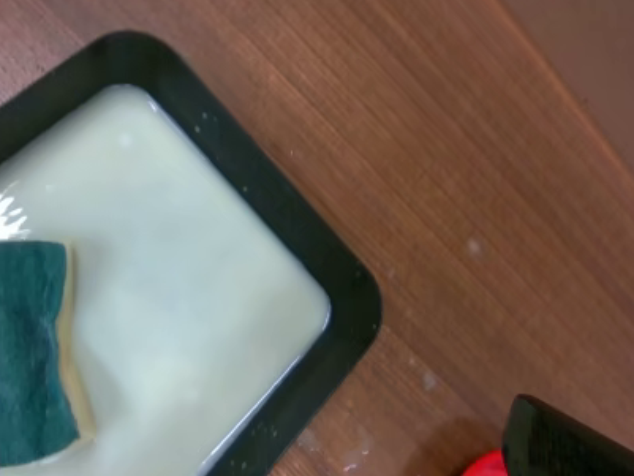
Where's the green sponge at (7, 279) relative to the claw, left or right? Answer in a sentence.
In the photo, the green sponge at (7, 279) is found to the left of the gripper.
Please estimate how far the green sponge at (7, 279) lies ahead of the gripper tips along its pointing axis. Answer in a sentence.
Along the gripper's pointing direction, the green sponge at (7, 279) lies ahead of the fingertips by 10.5 centimeters.
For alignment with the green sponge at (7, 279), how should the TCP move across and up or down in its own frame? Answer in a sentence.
To line the gripper up with the green sponge at (7, 279) in its own frame, it should move 9.5 centimeters to the left and 2.9 centimeters down.
